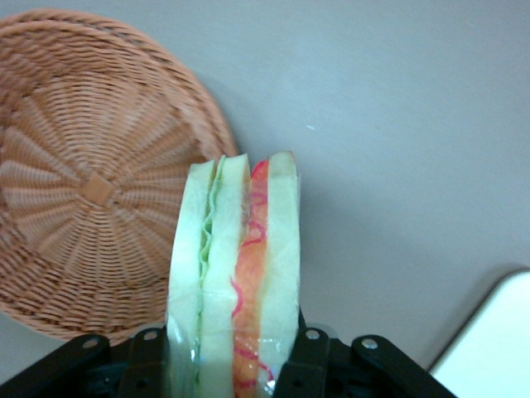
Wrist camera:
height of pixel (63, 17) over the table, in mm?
52 millimetres

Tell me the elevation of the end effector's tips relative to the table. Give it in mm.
167 millimetres

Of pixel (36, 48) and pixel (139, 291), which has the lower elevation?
pixel (139, 291)

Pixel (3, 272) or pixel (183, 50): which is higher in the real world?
pixel (3, 272)

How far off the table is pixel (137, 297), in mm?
22 millimetres

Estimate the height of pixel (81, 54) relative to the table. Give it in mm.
30 millimetres

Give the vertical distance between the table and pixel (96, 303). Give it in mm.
27 millimetres

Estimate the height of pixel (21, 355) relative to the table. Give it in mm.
0 millimetres

